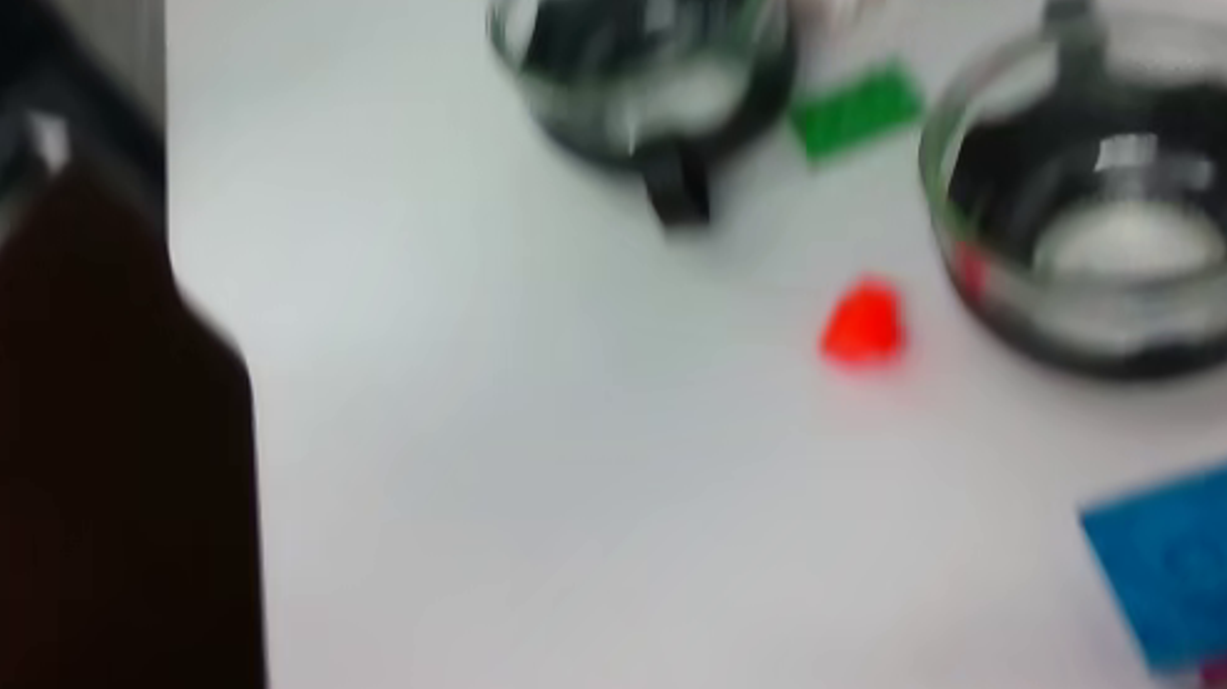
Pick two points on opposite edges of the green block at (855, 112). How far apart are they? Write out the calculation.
Physical span ≈ 3.2 cm
Opposite edges: (800, 136), (915, 87)
Apparent span = √((915 − 800)² + (136 − 87)²) = 125 px
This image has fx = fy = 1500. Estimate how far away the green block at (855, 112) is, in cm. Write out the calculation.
Depth = focal length × physical span ÷ apparent span = 1500 × 3.2 ÷ 125 = 38.4 cm
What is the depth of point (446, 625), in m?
0.350
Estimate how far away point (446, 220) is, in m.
0.431
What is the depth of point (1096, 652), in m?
0.296
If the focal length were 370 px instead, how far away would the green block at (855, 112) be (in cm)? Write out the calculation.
Depth = focal length × physical span ÷ apparent span = 370 × 3.2 ÷ 125 = 9.5 cm
